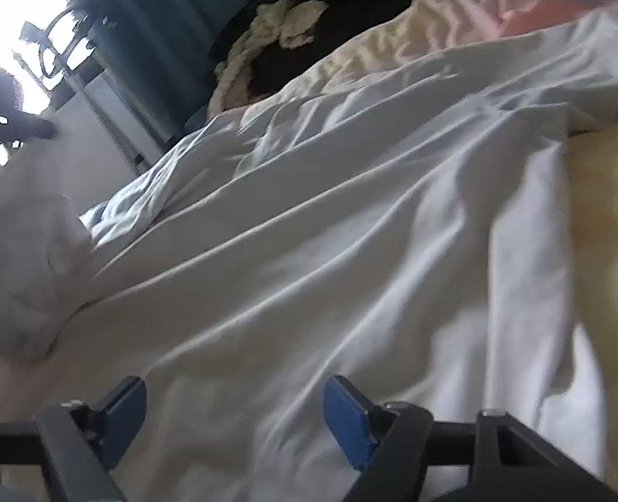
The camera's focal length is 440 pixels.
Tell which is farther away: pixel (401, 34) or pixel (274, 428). pixel (401, 34)
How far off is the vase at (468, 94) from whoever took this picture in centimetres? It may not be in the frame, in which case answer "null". null
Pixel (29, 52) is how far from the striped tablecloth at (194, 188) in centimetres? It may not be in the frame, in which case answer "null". null
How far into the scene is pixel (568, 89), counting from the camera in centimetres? 21.8
